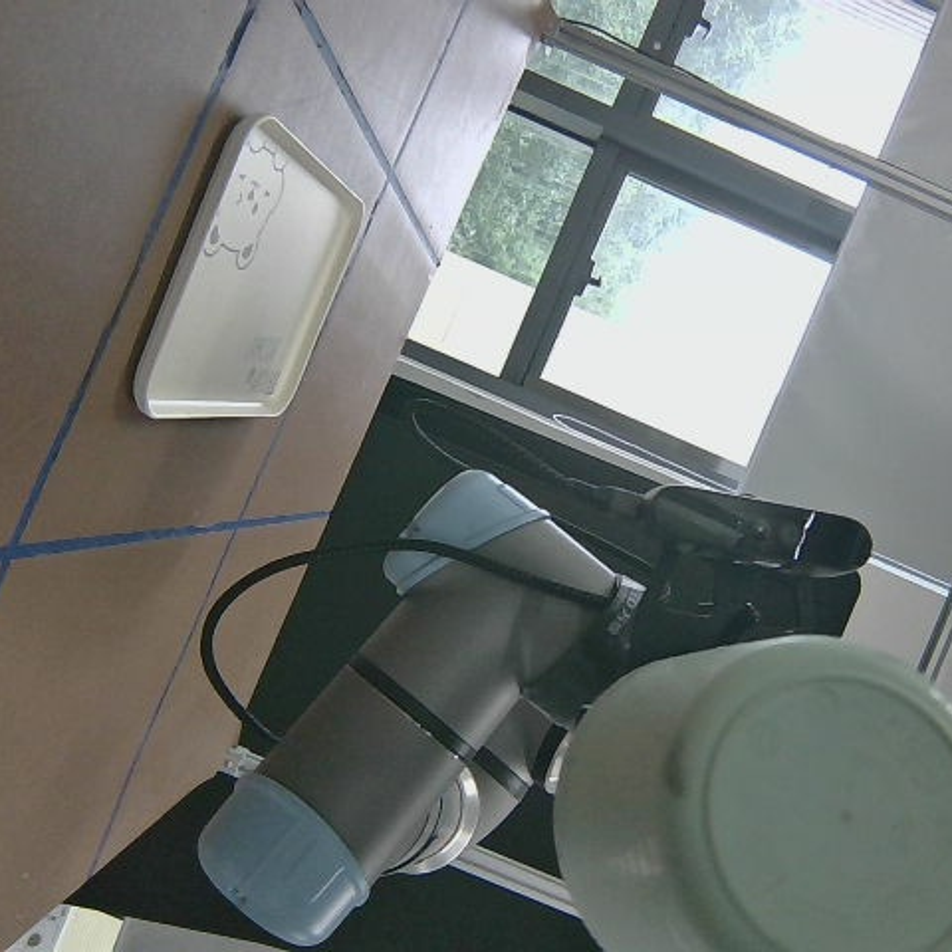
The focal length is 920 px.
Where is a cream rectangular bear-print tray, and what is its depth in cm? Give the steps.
Position in the image: (262, 262)
Opposite edges: (201, 414), (307, 152)
Size in pixels = sqrt((307 - 201)^2 + (414 - 152)^2) = 283 px
Real size ≈ 22.3 cm
Distance from the camera = focal length * real size / size in pixels = 920 * 22.3 / 283 = 72.5 cm
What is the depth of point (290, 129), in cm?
68.6
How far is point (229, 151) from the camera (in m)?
0.60
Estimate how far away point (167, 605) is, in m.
0.85
